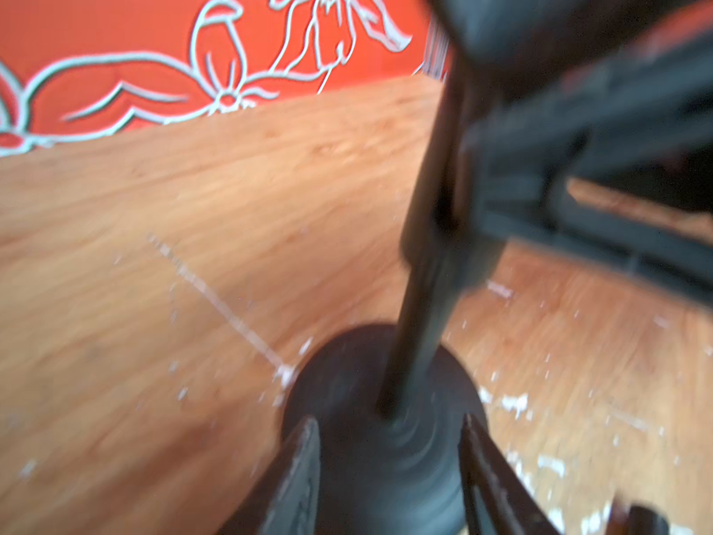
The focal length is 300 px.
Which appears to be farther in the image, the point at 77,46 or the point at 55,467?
the point at 77,46

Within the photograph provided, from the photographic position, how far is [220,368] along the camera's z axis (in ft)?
0.635

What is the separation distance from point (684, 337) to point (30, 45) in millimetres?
615

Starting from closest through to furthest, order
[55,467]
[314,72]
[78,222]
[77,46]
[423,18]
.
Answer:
[55,467], [78,222], [77,46], [314,72], [423,18]

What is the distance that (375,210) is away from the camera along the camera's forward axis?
11.95 inches

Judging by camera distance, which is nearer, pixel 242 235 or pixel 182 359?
pixel 182 359

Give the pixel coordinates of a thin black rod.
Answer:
(421, 300)

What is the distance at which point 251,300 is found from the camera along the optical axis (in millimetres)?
227

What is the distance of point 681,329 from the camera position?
8.73 inches

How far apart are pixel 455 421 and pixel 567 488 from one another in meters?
0.069

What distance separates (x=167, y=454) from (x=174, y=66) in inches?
15.58

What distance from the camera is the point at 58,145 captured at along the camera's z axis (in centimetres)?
34.9

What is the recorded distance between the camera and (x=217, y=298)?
0.227 metres

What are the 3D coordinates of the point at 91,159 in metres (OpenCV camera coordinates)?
(-0.269, -0.104, 0.334)

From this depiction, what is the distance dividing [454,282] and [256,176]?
30.7 cm

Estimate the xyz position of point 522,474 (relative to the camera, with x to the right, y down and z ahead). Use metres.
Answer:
(0.091, 0.106, 0.158)

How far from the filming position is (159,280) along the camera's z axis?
0.774 feet

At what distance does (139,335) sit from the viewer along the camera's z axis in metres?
0.206
